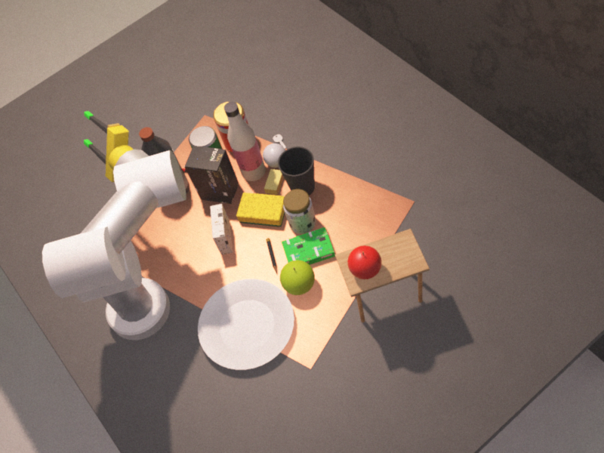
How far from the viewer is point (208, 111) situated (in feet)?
5.910

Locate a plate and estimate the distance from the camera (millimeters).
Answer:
(245, 324), 1462 millimeters

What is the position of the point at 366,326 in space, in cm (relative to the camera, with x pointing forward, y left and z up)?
(142.5, -13.2, -20.4)

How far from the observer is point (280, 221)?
1.567 m

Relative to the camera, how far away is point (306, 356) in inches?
55.44

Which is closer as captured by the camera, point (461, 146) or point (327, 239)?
point (327, 239)

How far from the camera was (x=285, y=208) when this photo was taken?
1.492 metres

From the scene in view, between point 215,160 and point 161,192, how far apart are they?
242mm

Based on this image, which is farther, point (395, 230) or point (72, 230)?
point (72, 230)

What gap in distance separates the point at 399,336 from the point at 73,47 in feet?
7.204

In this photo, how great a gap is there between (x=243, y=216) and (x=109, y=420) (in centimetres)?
51.5

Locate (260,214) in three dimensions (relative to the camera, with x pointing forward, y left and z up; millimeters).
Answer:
(1570, 92, 28)

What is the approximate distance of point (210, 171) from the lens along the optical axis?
1.530m

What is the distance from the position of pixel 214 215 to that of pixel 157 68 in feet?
1.954

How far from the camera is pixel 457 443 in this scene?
127.8 cm

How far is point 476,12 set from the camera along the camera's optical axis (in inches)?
56.50

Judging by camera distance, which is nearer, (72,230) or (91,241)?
(91,241)

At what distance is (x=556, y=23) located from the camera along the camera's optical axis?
126.9cm

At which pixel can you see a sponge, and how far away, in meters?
(261, 209), 1.576 meters
